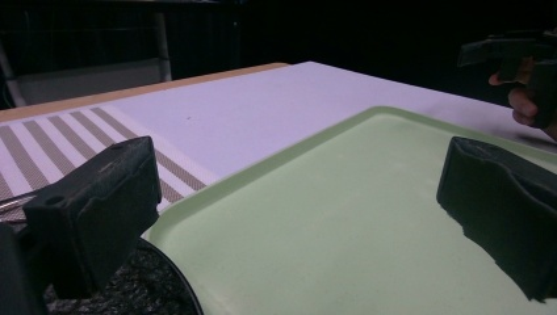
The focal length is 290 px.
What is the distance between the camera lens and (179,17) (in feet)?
5.393

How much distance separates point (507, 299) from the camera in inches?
6.57

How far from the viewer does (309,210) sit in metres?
0.221

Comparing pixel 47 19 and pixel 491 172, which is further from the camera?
pixel 47 19

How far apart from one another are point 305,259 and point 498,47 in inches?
13.82

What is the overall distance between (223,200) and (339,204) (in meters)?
0.092

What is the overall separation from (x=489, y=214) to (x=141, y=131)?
0.325m

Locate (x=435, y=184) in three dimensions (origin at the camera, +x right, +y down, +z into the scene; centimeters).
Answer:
(14.8, 2.5, 26.8)

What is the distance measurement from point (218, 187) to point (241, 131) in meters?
0.128

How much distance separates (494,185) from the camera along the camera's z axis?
2.73 inches

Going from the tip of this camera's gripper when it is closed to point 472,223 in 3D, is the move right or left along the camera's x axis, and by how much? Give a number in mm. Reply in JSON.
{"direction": "right", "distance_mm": 41}

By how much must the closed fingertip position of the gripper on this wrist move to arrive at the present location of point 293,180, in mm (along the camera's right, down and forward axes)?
(3, 18, 142)

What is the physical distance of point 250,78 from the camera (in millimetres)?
546

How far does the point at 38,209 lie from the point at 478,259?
23.6 cm

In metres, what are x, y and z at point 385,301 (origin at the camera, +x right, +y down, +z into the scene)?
(0.060, 0.081, 0.159)

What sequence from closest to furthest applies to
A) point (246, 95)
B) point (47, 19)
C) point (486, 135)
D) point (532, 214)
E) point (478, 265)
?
point (532, 214) < point (478, 265) < point (486, 135) < point (246, 95) < point (47, 19)

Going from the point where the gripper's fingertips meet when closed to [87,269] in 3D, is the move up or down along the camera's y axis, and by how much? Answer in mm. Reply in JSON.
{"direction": "down", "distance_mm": 21}

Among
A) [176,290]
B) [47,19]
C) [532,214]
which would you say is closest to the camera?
[532,214]

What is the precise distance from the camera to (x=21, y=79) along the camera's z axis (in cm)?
125.9

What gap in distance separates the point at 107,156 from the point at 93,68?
171.8 cm

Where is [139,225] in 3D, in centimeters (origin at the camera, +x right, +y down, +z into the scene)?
(-3.7, 1.8, 7.6)

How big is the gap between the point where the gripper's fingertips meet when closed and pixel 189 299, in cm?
8.6

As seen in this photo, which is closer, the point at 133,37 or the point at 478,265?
the point at 478,265

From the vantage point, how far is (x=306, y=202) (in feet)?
0.747

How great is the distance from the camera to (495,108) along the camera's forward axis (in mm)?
502

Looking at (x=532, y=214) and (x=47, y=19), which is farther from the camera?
(x=47, y=19)

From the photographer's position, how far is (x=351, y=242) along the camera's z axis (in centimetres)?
19.6
